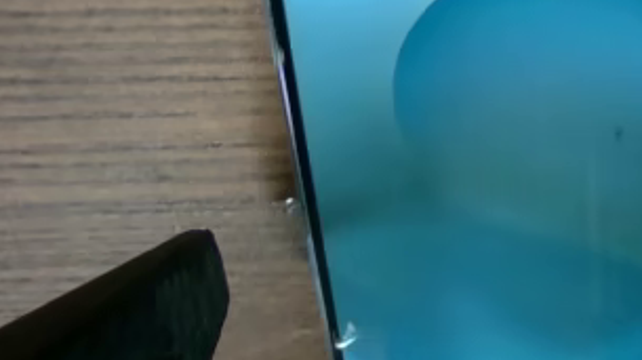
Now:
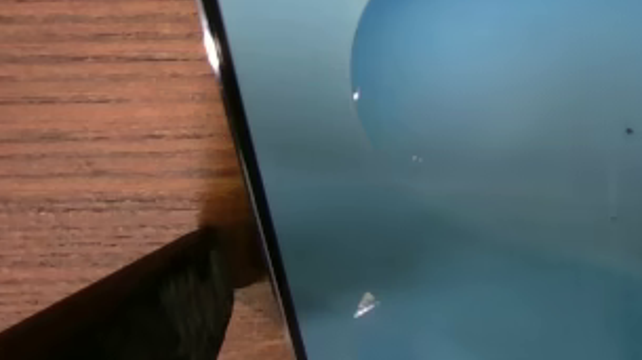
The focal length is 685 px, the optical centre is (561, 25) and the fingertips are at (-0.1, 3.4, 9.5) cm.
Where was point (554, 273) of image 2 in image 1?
[555, 257]
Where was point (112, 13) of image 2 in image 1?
[188, 40]
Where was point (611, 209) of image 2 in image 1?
[600, 202]
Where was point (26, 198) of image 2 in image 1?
[96, 202]
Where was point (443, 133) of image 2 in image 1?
[465, 137]
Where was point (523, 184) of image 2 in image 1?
[530, 179]
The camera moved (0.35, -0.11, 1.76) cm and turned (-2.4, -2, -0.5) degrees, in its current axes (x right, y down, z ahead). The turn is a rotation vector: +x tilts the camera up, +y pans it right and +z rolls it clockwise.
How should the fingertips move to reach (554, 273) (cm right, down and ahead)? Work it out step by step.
Same point in image 1: (555, 257)
Lens distortion: small
Without the rotation = (555, 257) rotated by (2.4, 2, 0.5) degrees = (577, 226)
Parallax in y = 226 - 273 = -47 px
Pixels from centre = 226 - 25 = 201 px
Depth = (focal length * move down - pixels from centre * move ahead) / parallax = (685 * (-0.11) - 201 * 1.76) / (-47) = (-75.35 - 353.76) / (-47) = -429.11 / (-47) = 9.1 cm
Right of the camera = (x - centre x) * depth / focal length = (554 - 561) * 9.1 / 685 = -0.1 cm
Down from the camera = (y - centre y) * depth / focal length = (273 - 25) * 9.1 / 685 = 3.3 cm
From the fingertips = (right, down, depth) - fingertips = (-0.1, 3.3, 9.1) - (-0.1, 3.4, 9.5) = (0.0, -0.1, -0.4) cm
Between the fingers? yes
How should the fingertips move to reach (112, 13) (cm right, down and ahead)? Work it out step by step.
Same point in image 1: (188, 40)
Lens distortion: small
Without the rotation = (188, 40) rotated by (2.4, 2, 0.5) degrees = (218, 8)
Parallax in x = 218 - 112 = 106 px
Pixels from centre = 218 - 561 = -343 px
Depth = (focal length * move right - pixels from centre * move ahead) / parallax = (685 * 0.35 - (-343) * 1.76) / 106 = (239.75 - (-603.68)) / 106 = 843.43 / 106 = 8.0 cm
Right of the camera = (x - centre x) * depth / focal length = (112 - 561) * 8.0 / 685 = -5.2 cm
Down from the camera = (y - centre y) * depth / focal length = (13 - 25) * 8.0 / 685 = -0.1 cm
From the fingertips = (right, down, depth) - fingertips = (-5.2, -0.1, 8.0) - (-0.1, 3.4, 9.5) = (-5.1, -3.5, -1.5) cm
Between the fingers? no
